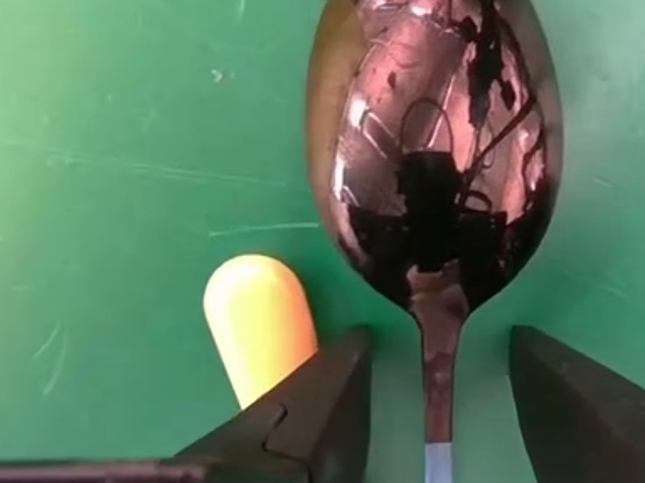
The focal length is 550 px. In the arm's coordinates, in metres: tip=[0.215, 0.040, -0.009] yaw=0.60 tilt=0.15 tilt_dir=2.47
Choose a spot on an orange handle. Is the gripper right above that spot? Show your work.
Orange handle: at (260, 323)
Going straight down, the gripper lands at: (444, 347)
Offset right in the image ≈ -0.035 m
Offset up in the image ≈ 0.008 m
Image right, in the arm's axes = (cos(yaw), sin(yaw)) = (cos(0.60), sin(0.60)) = (0.825, 0.565)
Image up, in the arm's axes = (-sin(yaw), cos(yaw)) = (-0.565, 0.825)
Move = offset right × image right + offset up × image up = -0.035 × (0.825, 0.565) + 0.008 × (-0.565, 0.825) = (-0.033, -0.013) m
Target = tip + move = (0.215, 0.040) + (-0.033, -0.013) = (0.182, 0.027) m
Length of the move = √((-0.033)² + (-0.013)²) = 0.035 m
Lined up (within 0.02 m)? 0.035 ≥ 0.02, so no
